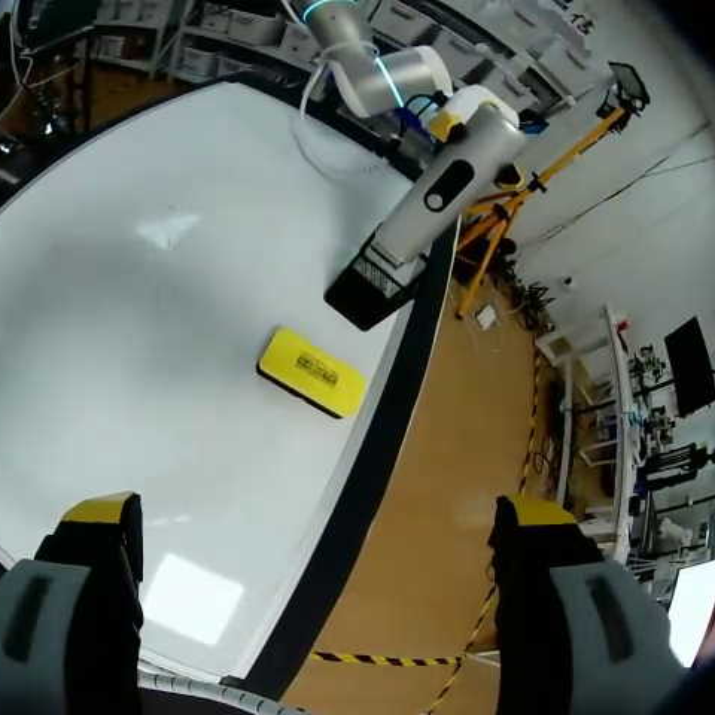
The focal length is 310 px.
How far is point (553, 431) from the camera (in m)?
1.870
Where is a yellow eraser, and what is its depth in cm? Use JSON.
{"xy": [292, 364], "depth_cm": 30.8}
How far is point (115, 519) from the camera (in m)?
0.064
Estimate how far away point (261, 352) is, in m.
0.325
